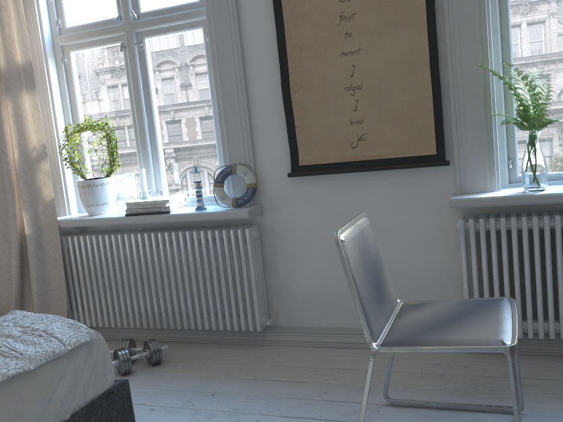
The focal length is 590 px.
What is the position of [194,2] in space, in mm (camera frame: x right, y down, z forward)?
(-467, -1118, 3177)

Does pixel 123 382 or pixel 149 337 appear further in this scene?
pixel 149 337

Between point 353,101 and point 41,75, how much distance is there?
1.87m

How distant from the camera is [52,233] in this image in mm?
3391

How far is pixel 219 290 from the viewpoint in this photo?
10.4 ft

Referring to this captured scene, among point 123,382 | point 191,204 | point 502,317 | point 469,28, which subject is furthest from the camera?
point 191,204

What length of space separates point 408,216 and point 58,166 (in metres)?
2.07

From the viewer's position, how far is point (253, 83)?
302 centimetres

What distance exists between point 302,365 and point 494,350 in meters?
1.32

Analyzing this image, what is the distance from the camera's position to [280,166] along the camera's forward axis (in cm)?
305

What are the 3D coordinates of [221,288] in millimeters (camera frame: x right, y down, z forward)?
(-318, 410, 3169)

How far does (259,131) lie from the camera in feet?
10.0

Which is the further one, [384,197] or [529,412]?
[384,197]

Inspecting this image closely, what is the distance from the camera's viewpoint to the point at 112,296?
3421mm

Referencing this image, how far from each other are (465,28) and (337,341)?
1620 mm

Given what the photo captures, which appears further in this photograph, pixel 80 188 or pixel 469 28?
pixel 80 188

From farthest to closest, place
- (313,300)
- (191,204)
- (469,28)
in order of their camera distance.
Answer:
(191,204), (313,300), (469,28)

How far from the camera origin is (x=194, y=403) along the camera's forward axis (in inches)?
101

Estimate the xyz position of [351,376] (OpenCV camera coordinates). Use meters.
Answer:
(0.31, 0.74, 2.68)

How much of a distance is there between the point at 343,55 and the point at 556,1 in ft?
3.12

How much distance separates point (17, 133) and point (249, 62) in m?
1.37

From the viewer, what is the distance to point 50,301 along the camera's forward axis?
3460mm

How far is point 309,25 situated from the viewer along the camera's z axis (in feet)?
9.29
